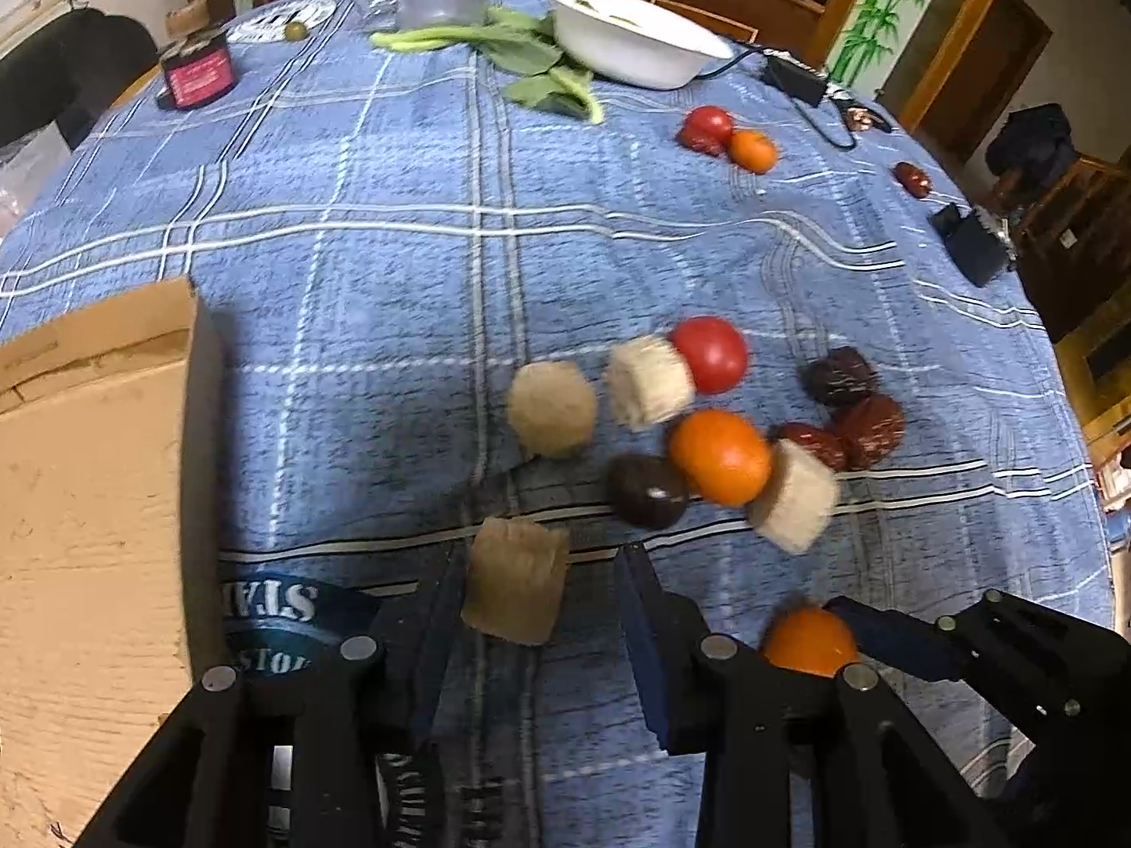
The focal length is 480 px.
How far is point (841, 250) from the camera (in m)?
0.240
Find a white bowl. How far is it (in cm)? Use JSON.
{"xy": [623, 37], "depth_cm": 23.7}
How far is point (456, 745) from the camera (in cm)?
11.5
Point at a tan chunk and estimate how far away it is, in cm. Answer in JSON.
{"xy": [514, 586], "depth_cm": 10.9}
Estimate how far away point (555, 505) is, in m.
0.151
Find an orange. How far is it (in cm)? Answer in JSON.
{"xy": [720, 451], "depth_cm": 13.9}
